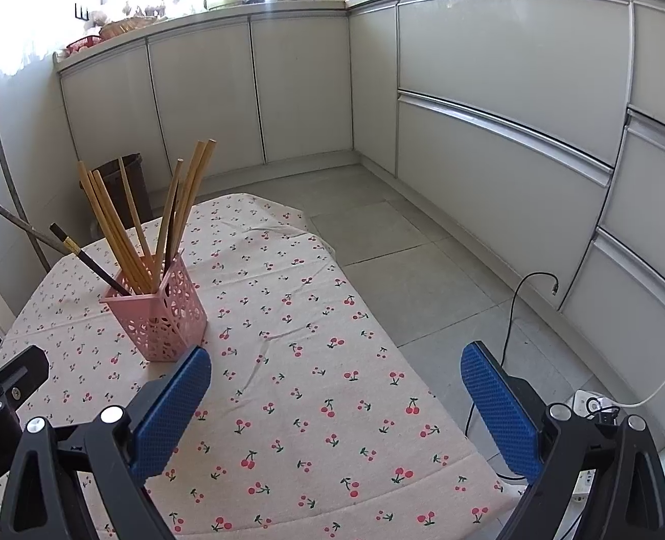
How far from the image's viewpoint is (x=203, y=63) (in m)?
0.93

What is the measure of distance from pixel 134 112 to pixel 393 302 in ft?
3.80

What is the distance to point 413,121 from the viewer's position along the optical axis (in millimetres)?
874

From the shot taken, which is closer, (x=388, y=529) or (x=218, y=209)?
(x=388, y=529)

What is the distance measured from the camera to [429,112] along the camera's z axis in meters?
0.78

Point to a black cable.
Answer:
(555, 287)

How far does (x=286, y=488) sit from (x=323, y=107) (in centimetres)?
132.1

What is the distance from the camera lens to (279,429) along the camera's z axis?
0.829ft

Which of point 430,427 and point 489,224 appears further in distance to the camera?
point 489,224

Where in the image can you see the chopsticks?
[112,225]

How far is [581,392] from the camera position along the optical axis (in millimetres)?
426

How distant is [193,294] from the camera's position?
32.7 centimetres

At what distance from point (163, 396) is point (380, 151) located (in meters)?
1.20

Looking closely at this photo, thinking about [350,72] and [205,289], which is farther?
[350,72]

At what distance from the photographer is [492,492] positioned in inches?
7.24

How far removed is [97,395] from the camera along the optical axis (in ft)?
0.88

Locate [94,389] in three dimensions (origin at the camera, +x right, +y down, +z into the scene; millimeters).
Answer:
(-280, 142, 273)

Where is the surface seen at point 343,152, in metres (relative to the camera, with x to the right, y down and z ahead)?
(0.051, -0.537, 1.373)
